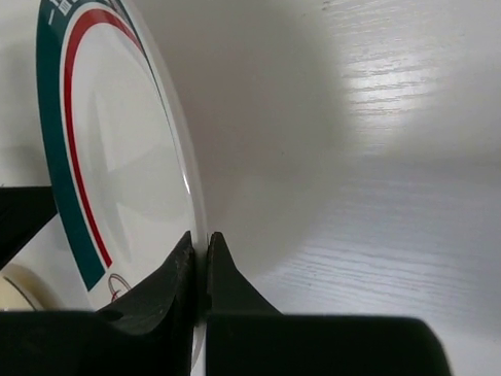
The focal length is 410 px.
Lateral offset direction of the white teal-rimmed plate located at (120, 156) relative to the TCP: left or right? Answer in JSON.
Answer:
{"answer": "left"}
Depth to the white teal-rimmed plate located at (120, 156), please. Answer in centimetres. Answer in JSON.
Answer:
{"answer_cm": 22.5}
